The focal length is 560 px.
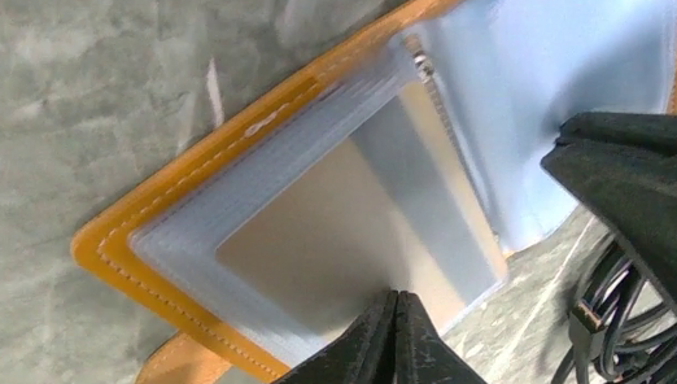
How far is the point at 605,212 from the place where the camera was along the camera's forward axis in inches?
5.70

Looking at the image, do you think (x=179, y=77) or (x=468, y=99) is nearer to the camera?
(x=179, y=77)

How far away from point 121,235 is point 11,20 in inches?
1.64

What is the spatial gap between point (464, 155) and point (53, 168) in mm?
87

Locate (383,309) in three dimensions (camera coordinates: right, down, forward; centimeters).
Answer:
(1.1, 2.8, 13.1)

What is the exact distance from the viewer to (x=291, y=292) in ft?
0.426

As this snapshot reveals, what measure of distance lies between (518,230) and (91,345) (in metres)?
0.118

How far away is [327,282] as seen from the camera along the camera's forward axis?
0.438ft

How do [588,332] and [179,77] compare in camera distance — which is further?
[588,332]

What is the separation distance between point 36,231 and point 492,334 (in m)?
0.170

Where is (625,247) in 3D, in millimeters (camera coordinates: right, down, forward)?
(81, 15, 147)

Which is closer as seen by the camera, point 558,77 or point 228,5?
point 228,5

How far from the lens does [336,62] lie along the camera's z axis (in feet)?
0.376

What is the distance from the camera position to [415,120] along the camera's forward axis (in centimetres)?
11.8

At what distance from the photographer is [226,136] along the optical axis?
0.112 metres

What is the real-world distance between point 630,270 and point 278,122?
0.177 meters

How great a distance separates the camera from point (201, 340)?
137mm

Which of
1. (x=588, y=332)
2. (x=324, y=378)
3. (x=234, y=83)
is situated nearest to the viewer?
(x=324, y=378)

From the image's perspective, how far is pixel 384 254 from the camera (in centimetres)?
13.7

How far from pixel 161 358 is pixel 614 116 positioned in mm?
131

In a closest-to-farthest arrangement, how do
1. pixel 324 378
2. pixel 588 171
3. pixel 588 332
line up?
1. pixel 324 378
2. pixel 588 171
3. pixel 588 332

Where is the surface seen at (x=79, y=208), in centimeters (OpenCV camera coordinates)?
(-4.8, 0.3, 11.2)

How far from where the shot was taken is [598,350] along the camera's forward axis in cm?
21.6
